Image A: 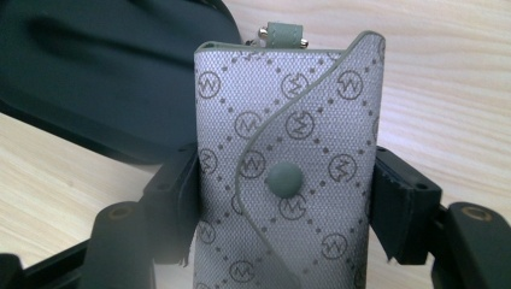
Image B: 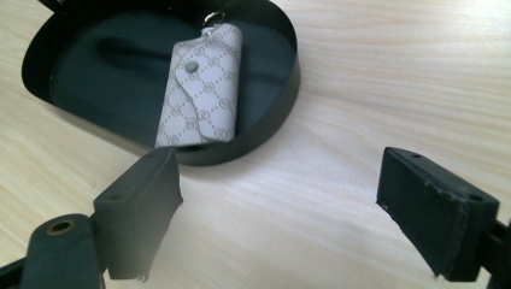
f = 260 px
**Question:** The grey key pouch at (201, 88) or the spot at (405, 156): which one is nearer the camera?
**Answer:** spot at (405, 156)

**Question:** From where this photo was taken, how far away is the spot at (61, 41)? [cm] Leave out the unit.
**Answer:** 30.4

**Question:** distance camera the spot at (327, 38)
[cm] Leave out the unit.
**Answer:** 22.1

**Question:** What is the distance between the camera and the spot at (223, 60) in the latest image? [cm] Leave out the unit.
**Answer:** 20.0

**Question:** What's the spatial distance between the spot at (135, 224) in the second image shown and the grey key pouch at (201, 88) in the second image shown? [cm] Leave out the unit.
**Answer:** 13.9

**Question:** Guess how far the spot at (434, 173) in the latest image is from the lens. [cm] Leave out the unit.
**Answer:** 7.6

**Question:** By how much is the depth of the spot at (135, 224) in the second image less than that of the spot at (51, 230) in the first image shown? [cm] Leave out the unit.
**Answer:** 17.2

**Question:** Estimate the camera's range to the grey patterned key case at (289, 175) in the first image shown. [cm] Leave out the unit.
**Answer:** 7.5

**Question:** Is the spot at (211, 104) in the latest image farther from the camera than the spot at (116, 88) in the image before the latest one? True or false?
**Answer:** False

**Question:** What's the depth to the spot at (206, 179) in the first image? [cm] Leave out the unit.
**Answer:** 8.0

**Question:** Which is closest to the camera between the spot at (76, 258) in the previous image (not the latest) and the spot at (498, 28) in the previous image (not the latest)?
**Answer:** spot at (76, 258) in the previous image (not the latest)

